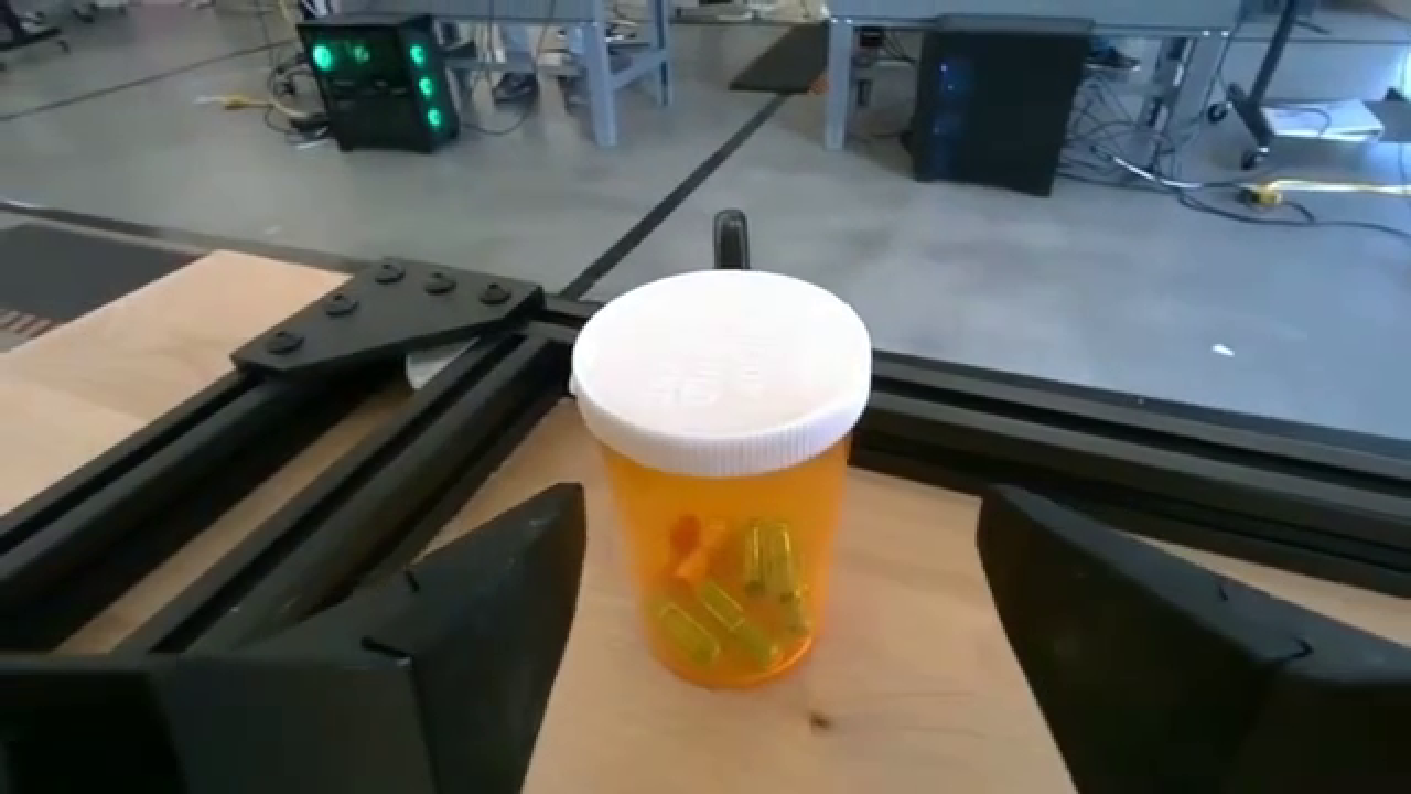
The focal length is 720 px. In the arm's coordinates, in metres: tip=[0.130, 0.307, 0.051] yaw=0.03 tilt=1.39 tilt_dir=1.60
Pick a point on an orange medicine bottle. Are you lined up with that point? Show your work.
Orange medicine bottle: at (722, 508)
Spot straight below the gripper: (778, 527)
Offset right in the image: about -0.008 m
Offset up in the image: about -0.005 m (measured in the arm's xy plane; from this camera angle, the point appears above the landing spot)
Image right, in the arm's axes = (cos(yaw), sin(yaw)) = (cos(0.03), sin(0.03)) = (1.000, 0.030)
Image up, in the arm's axes = (-sin(yaw), cos(yaw)) = (-0.030, 1.000)
Move = offset right * image right + offset up * image up = -0.008 * (1.000, 0.030) + (-0.005) * (-0.030, 1.000) = (-0.008, -0.005) m
Target = tip + move = (0.130, 0.307) + (-0.008, -0.005) = (0.122, 0.302) m
Distance to move = sqrt((-0.008)^2 + (-0.005)^2) = 0.009 m
Lined up (within 0.02 m)? 0.009 < 0.02, so yes
